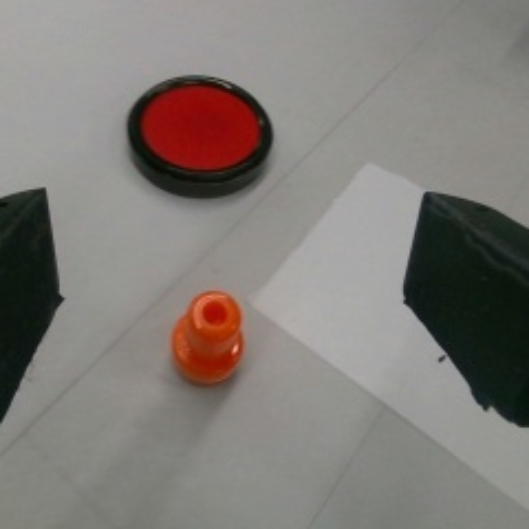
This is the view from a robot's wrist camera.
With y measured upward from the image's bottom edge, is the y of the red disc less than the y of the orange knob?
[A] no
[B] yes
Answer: [A]
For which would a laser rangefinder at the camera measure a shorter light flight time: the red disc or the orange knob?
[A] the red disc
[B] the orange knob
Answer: [B]
